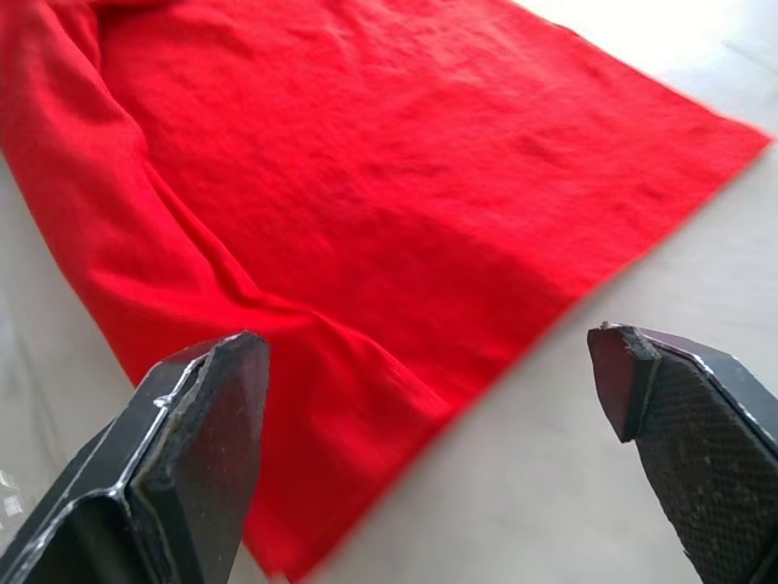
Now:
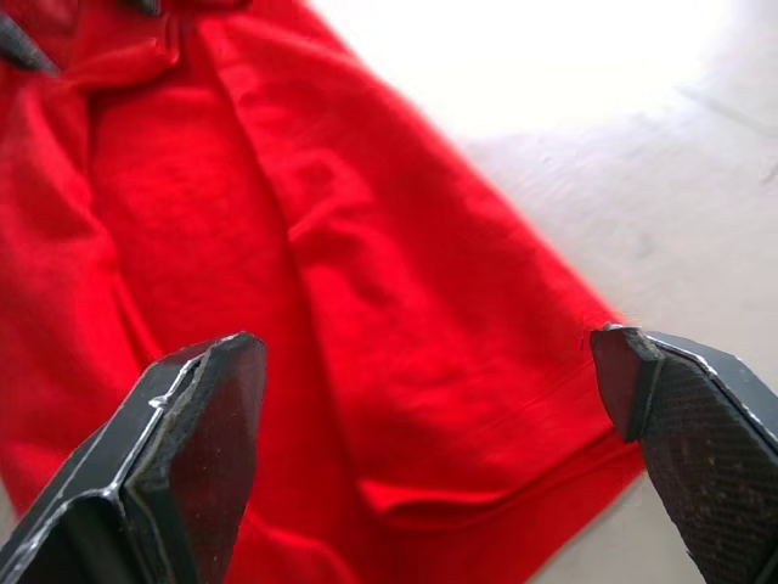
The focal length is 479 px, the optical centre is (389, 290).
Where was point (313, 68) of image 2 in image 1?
out of view
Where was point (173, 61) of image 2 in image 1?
out of view
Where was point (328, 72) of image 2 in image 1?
out of view
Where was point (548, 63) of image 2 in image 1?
out of view
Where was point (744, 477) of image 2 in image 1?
on the gripper
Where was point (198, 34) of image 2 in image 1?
out of view
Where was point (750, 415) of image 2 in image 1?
on the gripper
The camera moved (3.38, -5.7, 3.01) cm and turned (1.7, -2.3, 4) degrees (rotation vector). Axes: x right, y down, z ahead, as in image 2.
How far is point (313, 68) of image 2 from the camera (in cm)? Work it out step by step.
Same point in image 1: out of view, so can't triangulate
Depth by eye ≈ 22.9 cm
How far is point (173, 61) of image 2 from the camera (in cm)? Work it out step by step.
Same point in image 1: out of view, so can't triangulate
Depth by eye ≈ 23.8 cm
